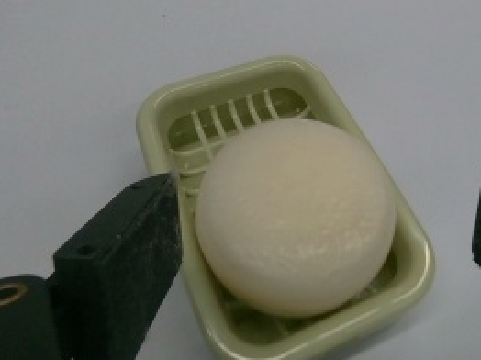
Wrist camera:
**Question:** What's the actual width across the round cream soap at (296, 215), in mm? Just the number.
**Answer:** 69

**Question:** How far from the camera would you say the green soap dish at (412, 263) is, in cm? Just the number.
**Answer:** 13.9

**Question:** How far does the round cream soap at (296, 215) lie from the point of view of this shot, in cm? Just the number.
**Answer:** 12.6

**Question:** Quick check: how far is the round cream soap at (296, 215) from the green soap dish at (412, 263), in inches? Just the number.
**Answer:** 1.8

